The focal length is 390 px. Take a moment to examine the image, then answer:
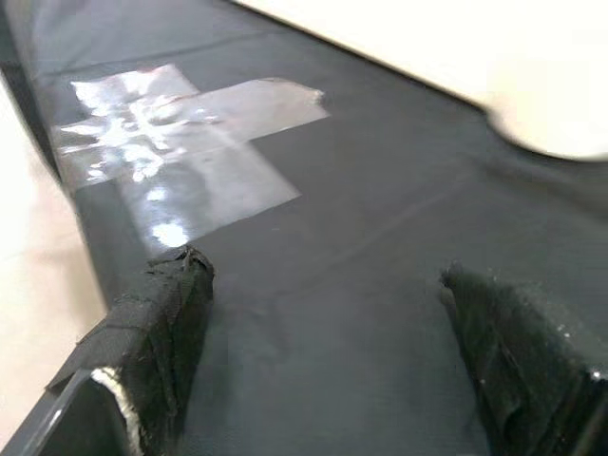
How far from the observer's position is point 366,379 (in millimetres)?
99

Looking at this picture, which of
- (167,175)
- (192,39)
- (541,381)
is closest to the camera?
(541,381)

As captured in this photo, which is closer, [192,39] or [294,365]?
[294,365]

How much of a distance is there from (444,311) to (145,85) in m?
0.221

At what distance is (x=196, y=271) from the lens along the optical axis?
8.9 cm

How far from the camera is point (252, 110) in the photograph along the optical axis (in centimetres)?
21.8

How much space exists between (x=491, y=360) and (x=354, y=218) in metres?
0.082

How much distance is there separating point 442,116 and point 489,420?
0.175 meters

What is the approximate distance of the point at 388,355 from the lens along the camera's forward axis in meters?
0.104

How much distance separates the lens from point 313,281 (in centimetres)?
12.6

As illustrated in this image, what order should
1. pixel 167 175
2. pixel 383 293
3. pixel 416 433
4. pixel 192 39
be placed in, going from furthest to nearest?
pixel 192 39 → pixel 167 175 → pixel 383 293 → pixel 416 433

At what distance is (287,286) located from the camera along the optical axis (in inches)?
4.86

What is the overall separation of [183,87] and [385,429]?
0.728 feet

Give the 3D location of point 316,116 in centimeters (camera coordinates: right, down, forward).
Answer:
(0.5, -6.6, 21.6)

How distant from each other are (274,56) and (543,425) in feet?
0.899

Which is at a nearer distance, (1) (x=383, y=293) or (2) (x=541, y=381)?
(2) (x=541, y=381)

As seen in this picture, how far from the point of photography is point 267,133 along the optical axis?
0.658ft

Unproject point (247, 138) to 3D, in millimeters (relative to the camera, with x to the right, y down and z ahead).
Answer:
(-31, -48, 196)

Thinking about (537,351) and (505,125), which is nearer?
(537,351)

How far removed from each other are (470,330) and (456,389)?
0.018 m

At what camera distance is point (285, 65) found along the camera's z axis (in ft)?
0.878

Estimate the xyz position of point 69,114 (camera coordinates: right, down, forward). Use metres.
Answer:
(-0.130, -0.065, 0.208)

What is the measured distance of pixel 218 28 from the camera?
0.313 m
